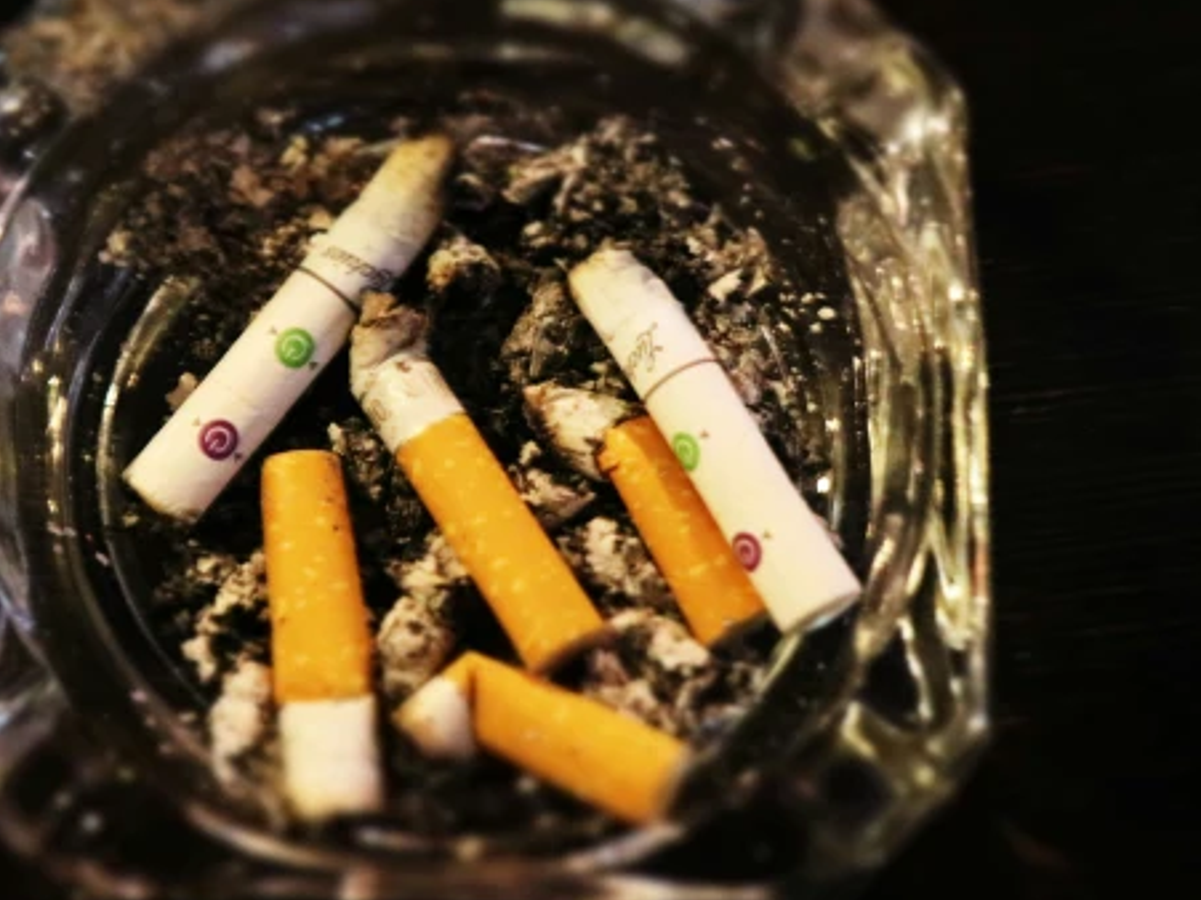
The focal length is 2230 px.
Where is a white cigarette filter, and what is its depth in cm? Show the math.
Position in the image: (715, 440)
Opposite edges: (595, 254), (829, 613)
Apparent size = √((829 − 595)² + (613 − 254)²) = 429 px
Real size ≈ 3.9 cm
Distance from the camera = focal length × real size / apparent size = 2230 × 3.9 / 429 = 20.3 cm
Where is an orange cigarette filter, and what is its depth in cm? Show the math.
Position in the image: (499, 541)
Opposite edges: (424, 430), (571, 653)
Apparent size = √((571 − 424)² + (653 − 430)²) = 267 px
Real size ≈ 2.4 cm
Distance from the camera = focal length × real size / apparent size = 2230 × 2.4 / 267 = 20.0 cm
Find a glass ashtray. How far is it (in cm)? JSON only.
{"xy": [115, 352], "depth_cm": 22.2}
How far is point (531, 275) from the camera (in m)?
0.219
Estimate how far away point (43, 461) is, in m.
0.216
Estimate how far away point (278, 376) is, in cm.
21.1
